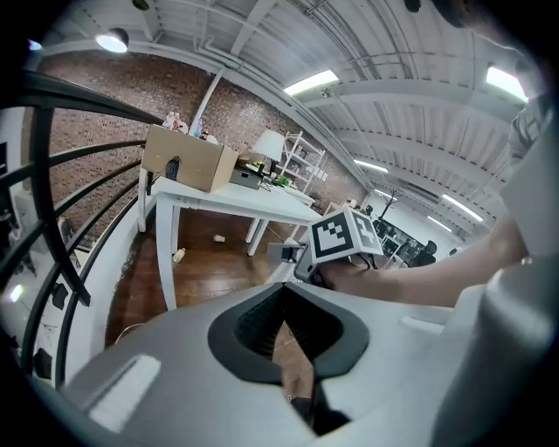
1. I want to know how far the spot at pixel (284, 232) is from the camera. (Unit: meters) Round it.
2.20 meters or so.
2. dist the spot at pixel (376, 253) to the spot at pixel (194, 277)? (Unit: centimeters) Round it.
About 110 centimeters, straight-line.
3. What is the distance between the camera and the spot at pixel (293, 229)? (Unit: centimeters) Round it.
It's about 251 centimeters away.
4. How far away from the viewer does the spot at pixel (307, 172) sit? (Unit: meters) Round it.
The spot at pixel (307, 172) sits about 4.07 meters away.
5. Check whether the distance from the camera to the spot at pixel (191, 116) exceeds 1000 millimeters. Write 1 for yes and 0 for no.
1
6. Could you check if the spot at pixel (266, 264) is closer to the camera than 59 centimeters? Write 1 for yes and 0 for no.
0
